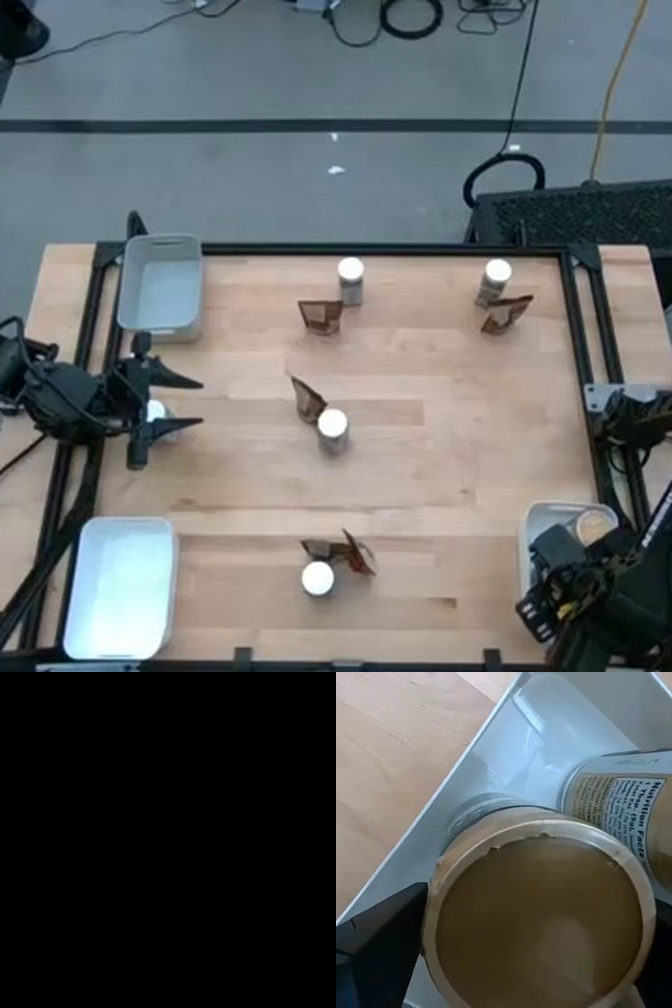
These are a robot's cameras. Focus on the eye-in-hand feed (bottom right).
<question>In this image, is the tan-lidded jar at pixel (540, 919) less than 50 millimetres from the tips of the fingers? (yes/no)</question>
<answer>yes</answer>
